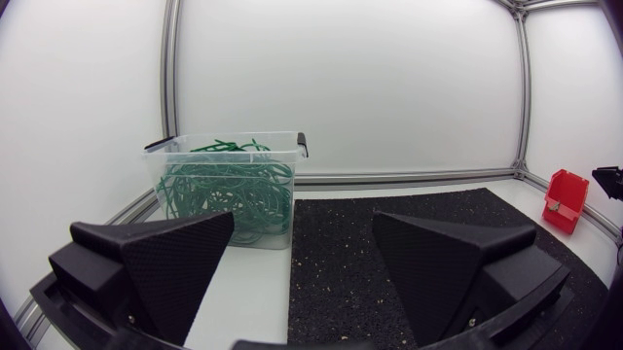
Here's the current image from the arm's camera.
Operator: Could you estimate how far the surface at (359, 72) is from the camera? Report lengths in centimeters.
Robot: 56.8 cm.
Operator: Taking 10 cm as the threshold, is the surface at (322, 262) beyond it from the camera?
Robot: Yes.
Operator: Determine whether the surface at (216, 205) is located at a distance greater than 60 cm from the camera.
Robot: No.
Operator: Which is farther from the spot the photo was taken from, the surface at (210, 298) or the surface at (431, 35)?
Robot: The surface at (431, 35).
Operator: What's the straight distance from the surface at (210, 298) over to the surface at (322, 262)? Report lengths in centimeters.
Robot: 17.2 cm.
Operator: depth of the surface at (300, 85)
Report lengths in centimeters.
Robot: 57.8 cm.
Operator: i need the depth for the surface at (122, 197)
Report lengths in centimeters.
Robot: 37.1 cm.
